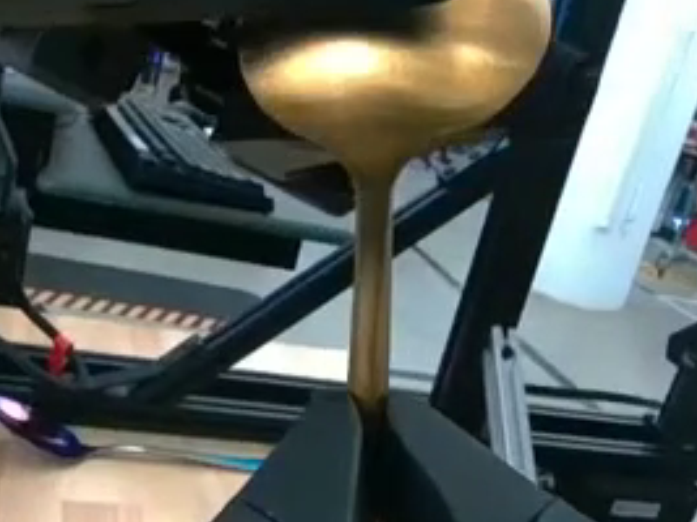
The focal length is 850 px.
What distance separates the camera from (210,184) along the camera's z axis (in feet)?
2.986

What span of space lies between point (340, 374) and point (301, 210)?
0.299 meters

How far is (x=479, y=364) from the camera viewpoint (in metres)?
0.601

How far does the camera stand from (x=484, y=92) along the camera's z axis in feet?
0.333

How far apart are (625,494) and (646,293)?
4.266 meters

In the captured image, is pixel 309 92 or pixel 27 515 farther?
pixel 27 515

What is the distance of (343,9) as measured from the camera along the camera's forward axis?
0.326ft

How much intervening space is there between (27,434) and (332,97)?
441mm

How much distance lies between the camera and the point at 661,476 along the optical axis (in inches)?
26.86

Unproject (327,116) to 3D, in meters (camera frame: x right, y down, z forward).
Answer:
(-0.003, -0.017, 0.101)

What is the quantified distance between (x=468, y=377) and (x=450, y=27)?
0.522 metres

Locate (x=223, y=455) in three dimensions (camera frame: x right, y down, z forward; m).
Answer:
(-0.081, 0.125, 0.536)

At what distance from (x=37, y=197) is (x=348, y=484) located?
84.3 cm

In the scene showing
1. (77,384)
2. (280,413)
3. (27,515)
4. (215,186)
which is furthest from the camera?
(215,186)

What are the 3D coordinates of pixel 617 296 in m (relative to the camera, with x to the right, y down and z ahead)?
(1.304, 0.176, 4.227)

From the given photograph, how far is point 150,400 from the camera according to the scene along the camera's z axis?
541 millimetres

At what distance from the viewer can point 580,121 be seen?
0.556 metres

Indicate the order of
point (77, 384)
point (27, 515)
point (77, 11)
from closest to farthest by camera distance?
point (77, 11) → point (27, 515) → point (77, 384)

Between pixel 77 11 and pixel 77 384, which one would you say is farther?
pixel 77 384

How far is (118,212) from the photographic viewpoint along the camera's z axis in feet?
2.880

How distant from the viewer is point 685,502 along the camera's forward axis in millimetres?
692

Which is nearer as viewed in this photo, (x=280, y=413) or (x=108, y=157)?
(x=280, y=413)
